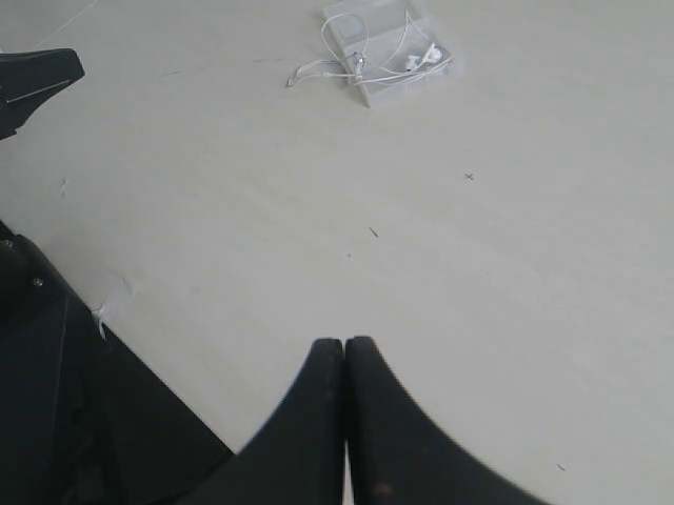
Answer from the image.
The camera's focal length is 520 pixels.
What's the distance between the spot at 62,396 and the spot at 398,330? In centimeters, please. Approx. 32.3 cm
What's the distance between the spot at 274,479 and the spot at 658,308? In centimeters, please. Approx. 41.5 cm
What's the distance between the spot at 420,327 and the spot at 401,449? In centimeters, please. Approx. 35.9 cm
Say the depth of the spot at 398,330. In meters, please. Approx. 0.427 m
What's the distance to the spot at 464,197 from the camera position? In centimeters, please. Approx. 48.6 cm
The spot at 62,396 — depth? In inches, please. Approx. 19.4 in
